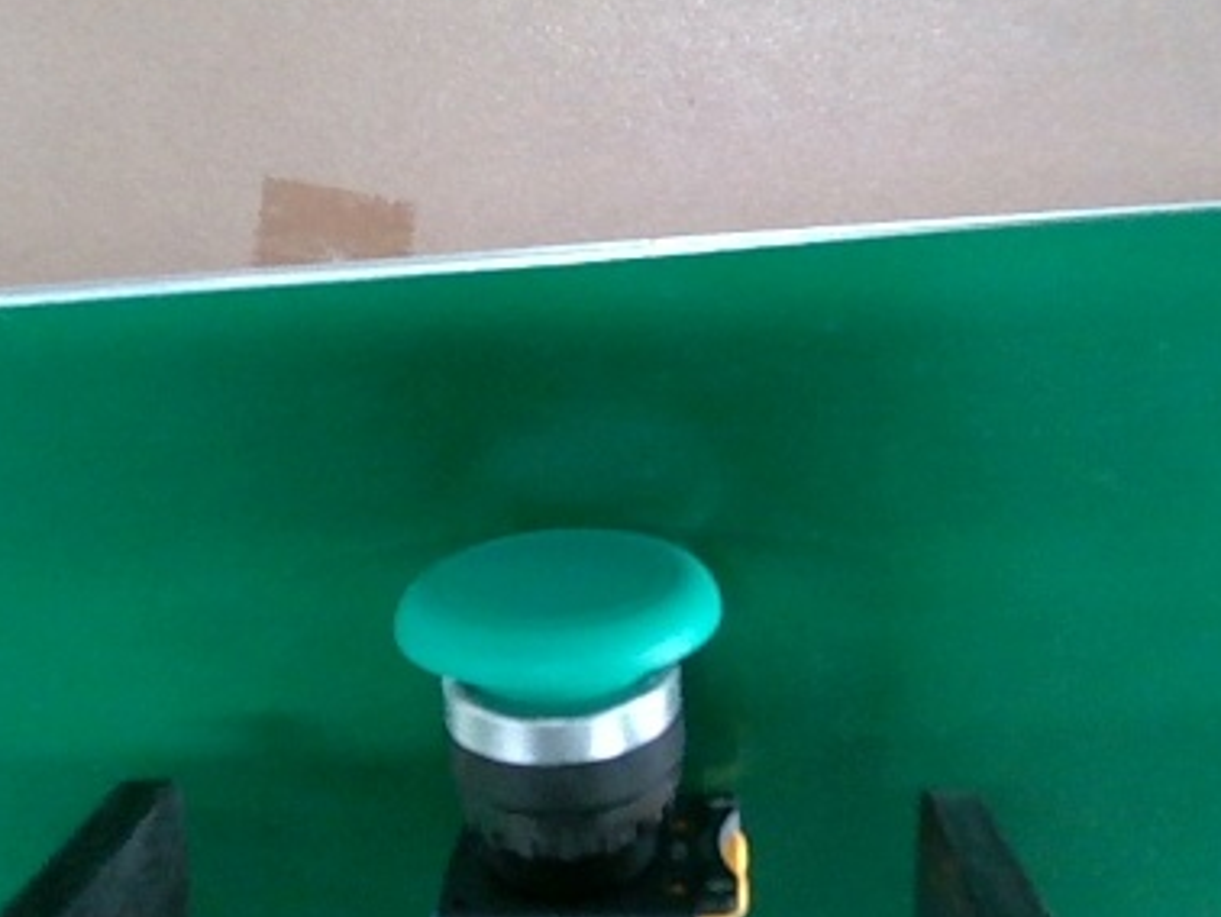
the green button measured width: 39 millimetres
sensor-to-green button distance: 146 millimetres
